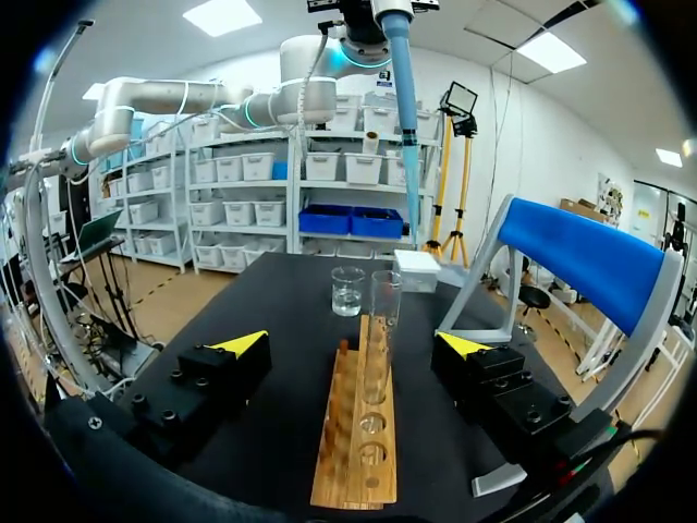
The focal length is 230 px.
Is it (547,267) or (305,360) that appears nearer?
(547,267)

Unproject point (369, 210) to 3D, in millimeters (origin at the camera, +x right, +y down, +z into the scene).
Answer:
(166, -452, 2305)

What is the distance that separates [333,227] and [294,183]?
489mm

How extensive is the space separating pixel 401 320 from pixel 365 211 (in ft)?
6.298

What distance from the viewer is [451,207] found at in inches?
89.10

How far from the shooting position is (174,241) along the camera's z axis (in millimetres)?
2343

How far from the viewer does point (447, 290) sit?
0.563 metres

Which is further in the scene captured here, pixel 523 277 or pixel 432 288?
pixel 523 277

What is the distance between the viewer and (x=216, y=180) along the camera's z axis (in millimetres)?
1870

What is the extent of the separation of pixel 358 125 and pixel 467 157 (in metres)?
1.012

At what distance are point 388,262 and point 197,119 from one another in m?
2.500

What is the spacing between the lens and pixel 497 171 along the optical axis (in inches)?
83.44

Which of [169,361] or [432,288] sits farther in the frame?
[432,288]

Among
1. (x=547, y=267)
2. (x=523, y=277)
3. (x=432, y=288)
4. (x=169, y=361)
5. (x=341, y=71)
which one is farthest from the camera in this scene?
(x=523, y=277)

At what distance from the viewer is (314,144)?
6.747 ft

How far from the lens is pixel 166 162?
207.8 cm

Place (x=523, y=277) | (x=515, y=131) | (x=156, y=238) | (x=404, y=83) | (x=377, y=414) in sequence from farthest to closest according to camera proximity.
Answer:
(x=156, y=238) > (x=515, y=131) > (x=523, y=277) > (x=377, y=414) > (x=404, y=83)

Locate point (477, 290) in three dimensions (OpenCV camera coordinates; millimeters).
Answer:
(335, 95, 553)

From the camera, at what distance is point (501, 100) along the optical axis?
1.810 m

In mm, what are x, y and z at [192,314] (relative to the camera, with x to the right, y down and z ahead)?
(-1300, 476, 1478)

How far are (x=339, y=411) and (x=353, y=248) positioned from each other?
1.978 m

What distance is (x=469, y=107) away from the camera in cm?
136.5

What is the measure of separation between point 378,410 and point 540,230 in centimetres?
26.0
